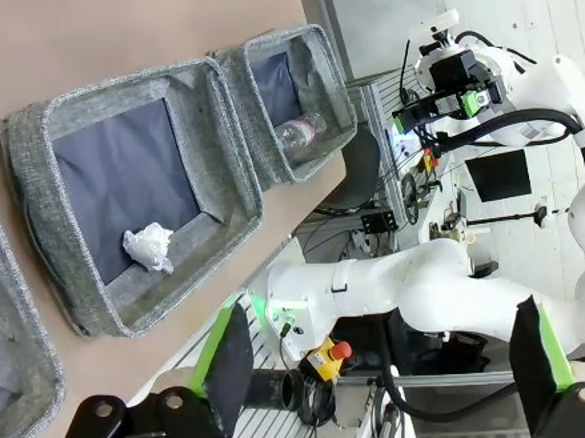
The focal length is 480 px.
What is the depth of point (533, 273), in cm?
368.6
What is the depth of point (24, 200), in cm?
34.5
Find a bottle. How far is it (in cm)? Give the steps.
Pixel: (297, 135)
Endpoints: (295, 119), (309, 147)
Size in pixels = √((309 - 295)² + (147 - 119)²) = 31 px
Real size ≈ 5.3 cm
Depth = focal length × real size / size in pixels = 480 × 5.3 / 31 = 82.1 cm
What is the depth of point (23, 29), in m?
0.376
